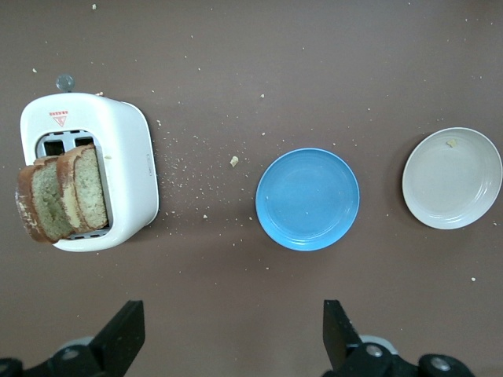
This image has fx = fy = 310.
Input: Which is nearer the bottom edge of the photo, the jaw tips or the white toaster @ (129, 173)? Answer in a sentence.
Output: The jaw tips are closer to the bottom edge than the white toaster @ (129, 173).
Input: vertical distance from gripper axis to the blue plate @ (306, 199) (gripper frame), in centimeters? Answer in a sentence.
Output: The up/down move of the end effector in its own frame that lines it up with the blue plate @ (306, 199) is 1.0 centimetres up.
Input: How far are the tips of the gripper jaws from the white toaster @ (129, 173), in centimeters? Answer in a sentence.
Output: The distance separating the white toaster @ (129, 173) from the fingertips is 33.5 centimetres.
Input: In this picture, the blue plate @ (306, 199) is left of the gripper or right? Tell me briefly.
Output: The blue plate @ (306, 199) is positioned to the gripper's right.
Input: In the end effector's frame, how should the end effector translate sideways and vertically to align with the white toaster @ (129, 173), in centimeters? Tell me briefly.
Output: You'd move 17.1 centimetres left and 6.5 centimetres up.
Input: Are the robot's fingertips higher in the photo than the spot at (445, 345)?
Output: Yes.
